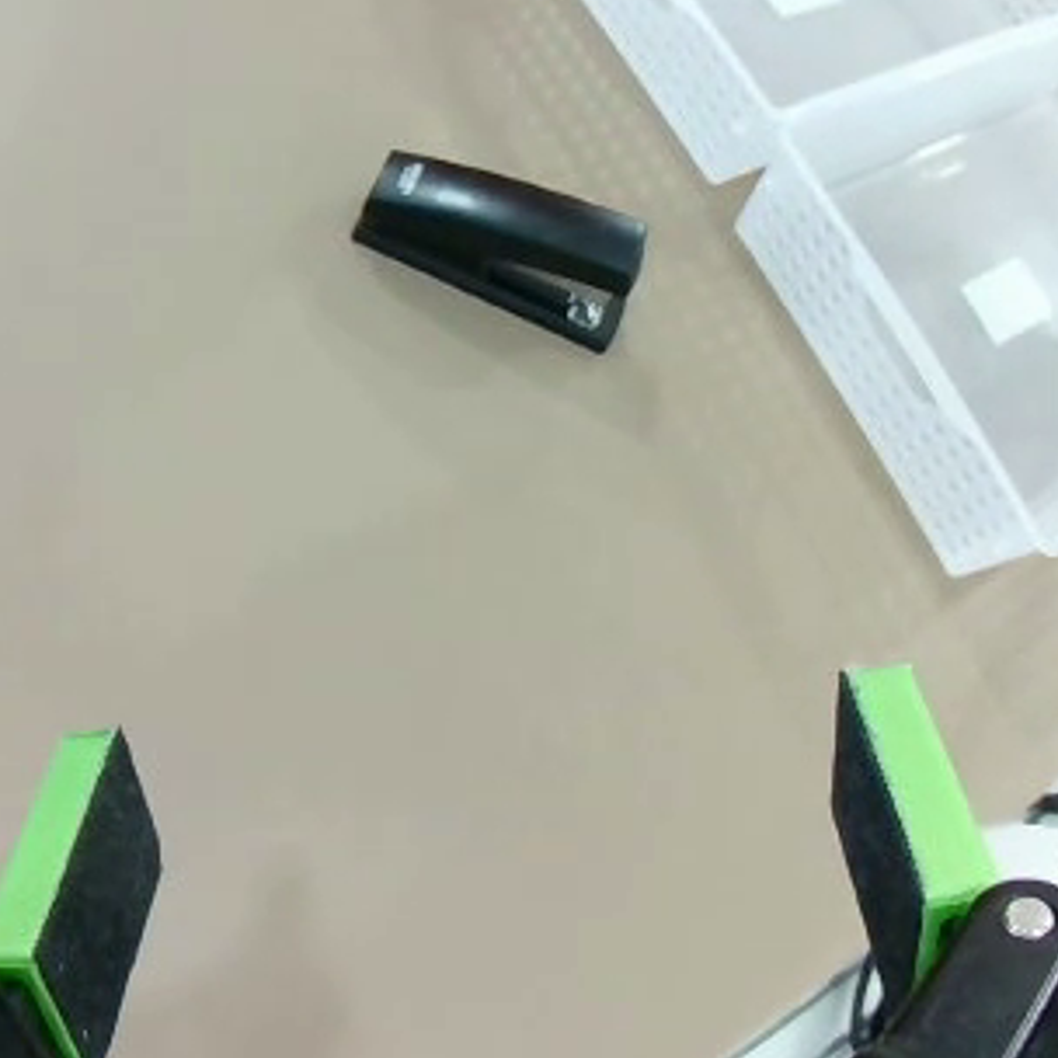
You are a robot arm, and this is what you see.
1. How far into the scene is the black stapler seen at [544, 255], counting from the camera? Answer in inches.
19.5
